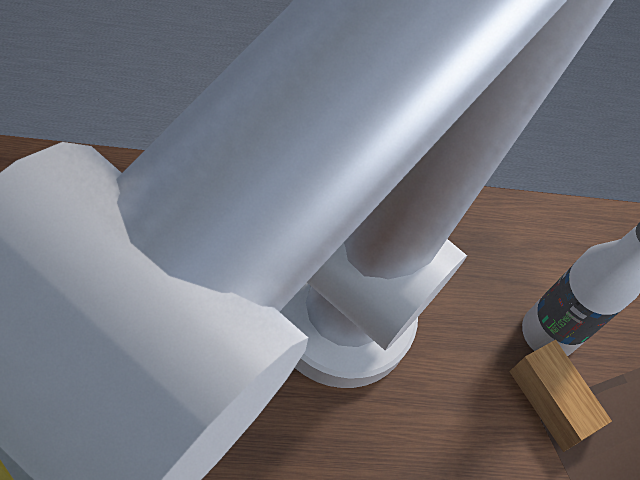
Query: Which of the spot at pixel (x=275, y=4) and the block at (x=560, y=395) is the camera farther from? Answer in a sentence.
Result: Comparing the spot at pixel (x=275, y=4) with the block at (x=560, y=395), the object at greater depth is the spot at pixel (x=275, y=4).
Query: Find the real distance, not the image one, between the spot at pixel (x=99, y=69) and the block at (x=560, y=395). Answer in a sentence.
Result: The spot at pixel (x=99, y=69) and the block at (x=560, y=395) sit about 53.4 inches from each other.
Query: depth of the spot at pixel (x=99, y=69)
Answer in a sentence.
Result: Looking through the camera, the spot at pixel (x=99, y=69) is about 79.8 inches away.
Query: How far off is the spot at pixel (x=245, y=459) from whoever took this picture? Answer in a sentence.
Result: The camera is separated from the spot at pixel (x=245, y=459) by 35.6 inches.
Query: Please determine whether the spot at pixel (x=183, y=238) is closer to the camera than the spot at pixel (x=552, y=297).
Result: yes
